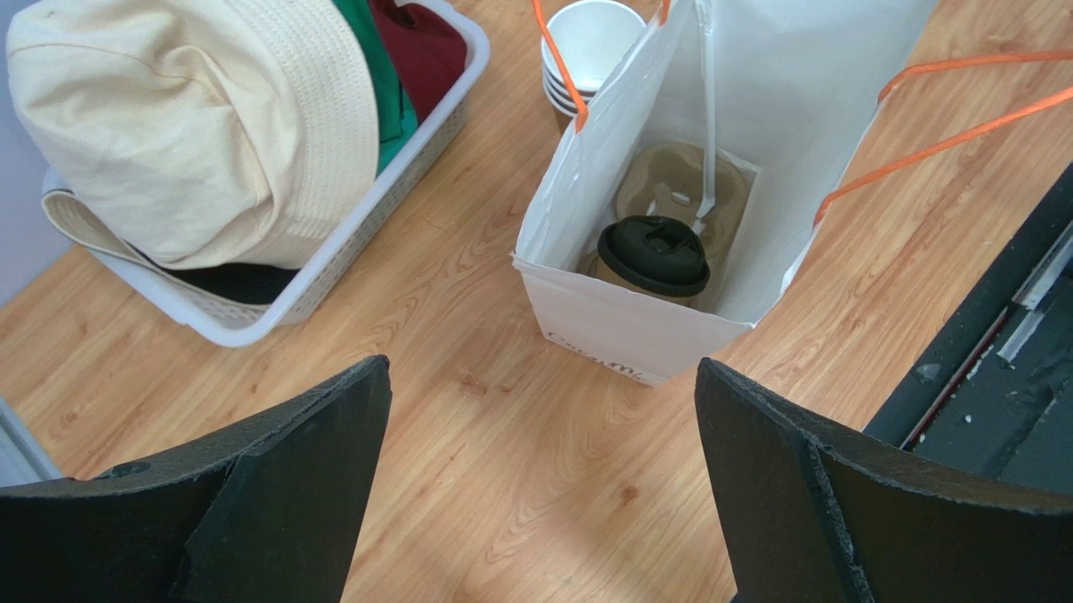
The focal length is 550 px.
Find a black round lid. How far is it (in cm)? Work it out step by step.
Location: (650, 248)
Opposite edges: (601, 235), (709, 271)
Apparent size = √((709 - 601)² + (271 - 235)²) = 114 px
Real size ≈ 8.4 cm
Distance from the camera = focal length × real size / apparent size = 550 × 8.4 / 114 = 40.5 cm
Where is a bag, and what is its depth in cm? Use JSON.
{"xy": [802, 57], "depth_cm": 33.9}
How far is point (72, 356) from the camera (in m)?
0.538
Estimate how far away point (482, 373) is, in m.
0.506
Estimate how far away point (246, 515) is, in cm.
7.7
